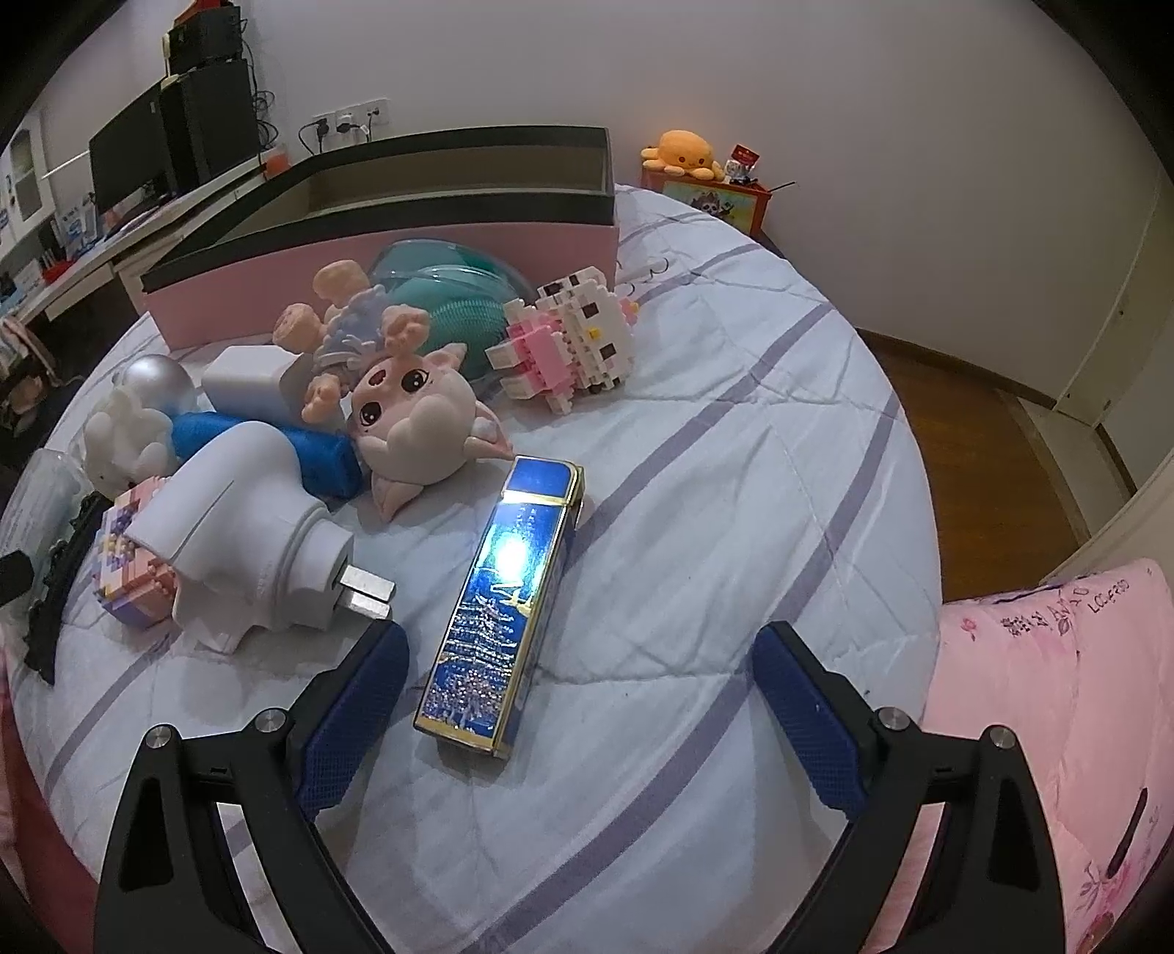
How wide does the hand have to open to take the slim blue box? Round it.
=> about 2cm
